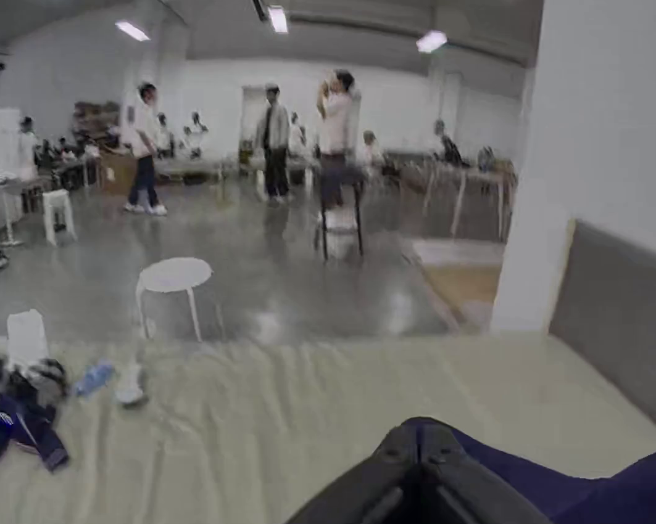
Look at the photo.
depth order the point at (317,455) vs the point at (380,389) - farther: the point at (380,389)
extra depth of the point at (406,292) over the point at (531,349): 157.4 cm
distance camera to the point at (126,256): 308.6 cm
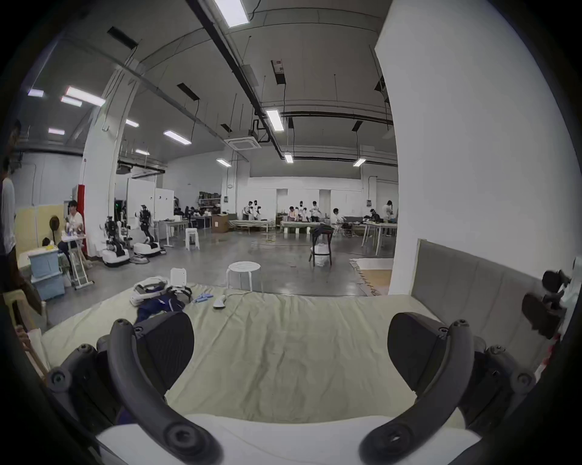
depth order the point at (255,113) vs the point at (381,286) - farther: the point at (255,113)
extra depth of the point at (307,132) over the point at (369,268): 526.4 cm
distance camera to the point at (162,259): 298.5 cm
